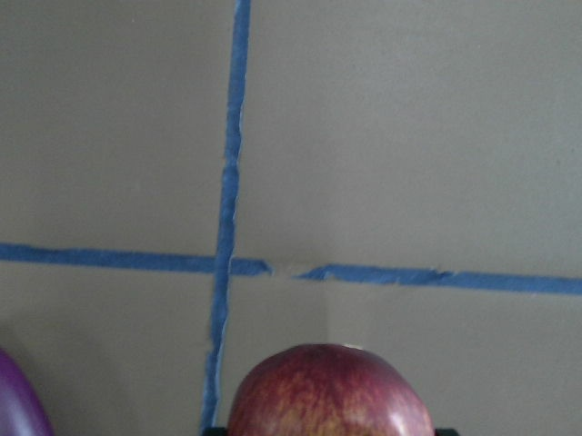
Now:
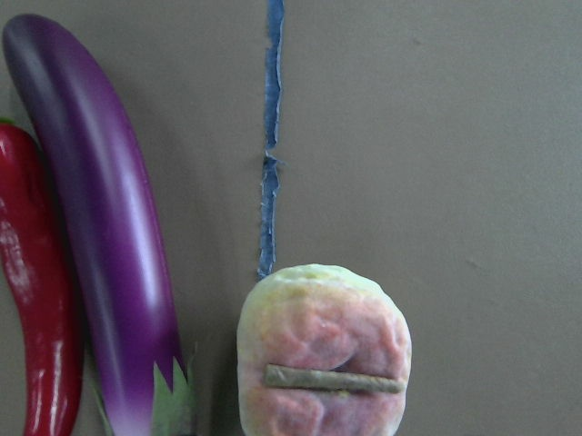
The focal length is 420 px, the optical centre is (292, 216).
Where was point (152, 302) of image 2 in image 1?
out of view
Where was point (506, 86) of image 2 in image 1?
[442, 399]
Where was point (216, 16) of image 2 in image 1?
[160, 313]
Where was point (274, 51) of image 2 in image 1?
[215, 353]
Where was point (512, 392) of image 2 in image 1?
out of view
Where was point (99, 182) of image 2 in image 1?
out of view
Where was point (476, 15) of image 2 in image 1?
[417, 322]
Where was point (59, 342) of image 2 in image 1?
out of view
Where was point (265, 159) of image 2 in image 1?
out of view
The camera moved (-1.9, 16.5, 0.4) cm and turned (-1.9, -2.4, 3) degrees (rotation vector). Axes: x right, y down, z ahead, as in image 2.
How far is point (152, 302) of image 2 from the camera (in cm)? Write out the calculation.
Match in image 1: out of view, so can't triangulate
Depth by eye ≈ 19.0 cm
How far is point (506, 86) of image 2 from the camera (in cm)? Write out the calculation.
Match in image 1: (442, 399)
Lens distortion: small
With the camera's turn undone = (442, 399) rotated by (1.9, 2.4, -3) degrees = (469, 377)
Parallax in y = 377 − 86 = 291 px
Pixels from centre = 377 − 216 = 161 px
Depth = (focal length × move down − pixels from centre × move ahead) / parallax = (420 × 16.5 − 161 × 0.4) / 291 = (6930 − 64.4) / 291 = 6865.6 / 291 = 23.6 cm
